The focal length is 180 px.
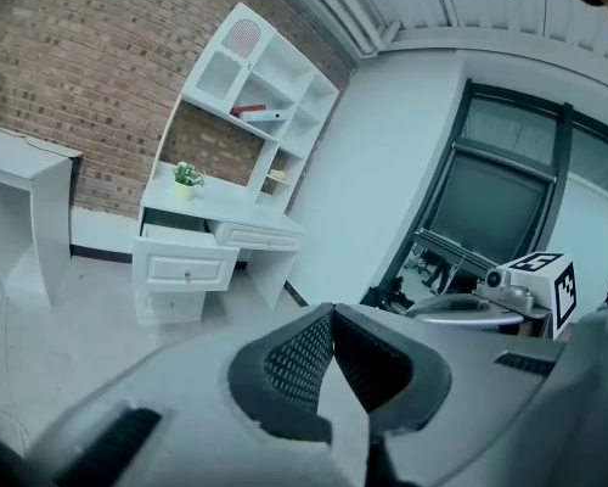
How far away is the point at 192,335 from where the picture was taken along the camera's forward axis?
104.1 centimetres

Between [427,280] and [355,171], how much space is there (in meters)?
1.073

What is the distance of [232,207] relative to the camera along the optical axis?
1.108 m

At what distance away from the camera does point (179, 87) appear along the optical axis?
849mm

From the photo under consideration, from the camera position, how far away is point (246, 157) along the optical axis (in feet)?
4.620

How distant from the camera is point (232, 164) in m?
1.380

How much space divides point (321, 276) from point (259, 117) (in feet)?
4.258

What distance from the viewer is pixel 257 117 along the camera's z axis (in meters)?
1.007

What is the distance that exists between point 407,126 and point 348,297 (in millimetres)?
1402

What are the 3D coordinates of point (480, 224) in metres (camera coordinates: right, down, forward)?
(1.305, -0.090, 0.996)

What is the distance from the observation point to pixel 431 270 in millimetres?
1254

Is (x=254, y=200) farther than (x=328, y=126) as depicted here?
No

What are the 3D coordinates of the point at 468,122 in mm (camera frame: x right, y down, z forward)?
(1434, -1023, 996)

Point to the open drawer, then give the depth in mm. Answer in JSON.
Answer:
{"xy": [184, 262], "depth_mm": 630}

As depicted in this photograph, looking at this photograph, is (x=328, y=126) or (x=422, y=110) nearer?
(x=422, y=110)

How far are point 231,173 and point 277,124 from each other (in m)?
0.549

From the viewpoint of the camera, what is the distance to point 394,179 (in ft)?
3.771
